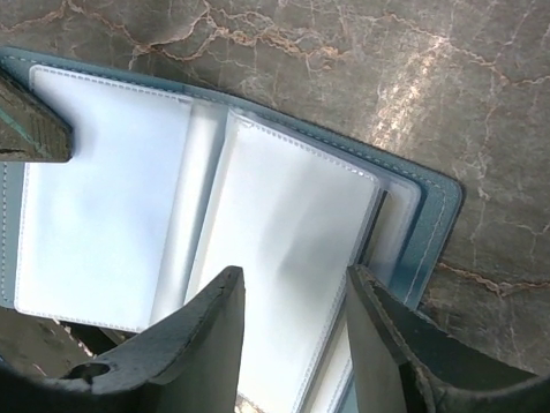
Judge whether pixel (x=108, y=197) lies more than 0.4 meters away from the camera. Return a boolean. false
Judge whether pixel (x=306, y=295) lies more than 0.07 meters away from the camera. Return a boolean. true
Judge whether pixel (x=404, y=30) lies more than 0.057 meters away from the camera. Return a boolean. true
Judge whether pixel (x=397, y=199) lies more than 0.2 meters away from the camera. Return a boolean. false
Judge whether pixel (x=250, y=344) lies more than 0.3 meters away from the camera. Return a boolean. false
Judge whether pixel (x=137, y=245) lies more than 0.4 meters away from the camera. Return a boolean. false
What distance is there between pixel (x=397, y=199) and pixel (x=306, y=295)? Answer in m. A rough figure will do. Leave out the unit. 0.04
